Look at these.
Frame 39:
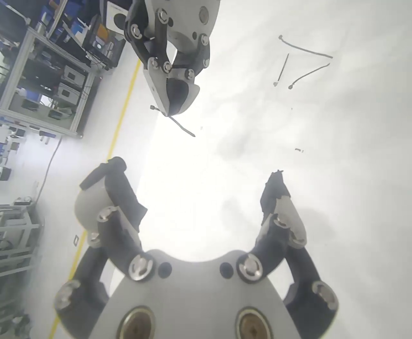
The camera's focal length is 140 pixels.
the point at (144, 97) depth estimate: 175 cm
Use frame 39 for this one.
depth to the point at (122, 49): 235 cm
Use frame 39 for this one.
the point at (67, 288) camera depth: 6 cm
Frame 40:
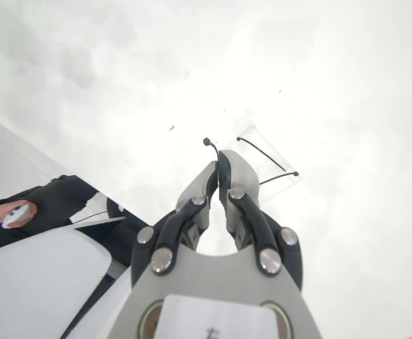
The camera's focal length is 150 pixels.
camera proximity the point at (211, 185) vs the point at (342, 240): The point at (211, 185)
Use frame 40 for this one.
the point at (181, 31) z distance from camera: 20 cm
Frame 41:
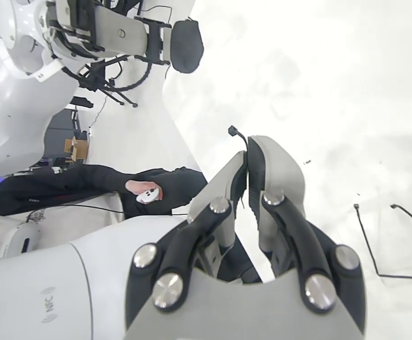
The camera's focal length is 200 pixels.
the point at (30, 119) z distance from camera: 41 cm
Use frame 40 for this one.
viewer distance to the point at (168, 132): 24 cm
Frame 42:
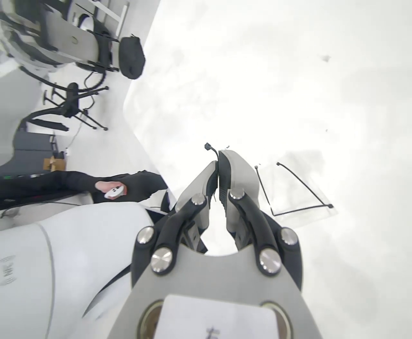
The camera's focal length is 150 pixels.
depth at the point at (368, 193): 19 cm
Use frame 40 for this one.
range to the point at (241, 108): 21 cm
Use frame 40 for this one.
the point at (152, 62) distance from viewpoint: 21 cm
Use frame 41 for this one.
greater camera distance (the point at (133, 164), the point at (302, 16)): The point at (133, 164)
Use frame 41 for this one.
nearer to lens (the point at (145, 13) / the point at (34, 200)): The point at (34, 200)
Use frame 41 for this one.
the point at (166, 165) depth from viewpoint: 209 cm
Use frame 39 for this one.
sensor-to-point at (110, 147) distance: 197 cm
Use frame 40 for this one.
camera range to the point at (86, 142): 28 cm
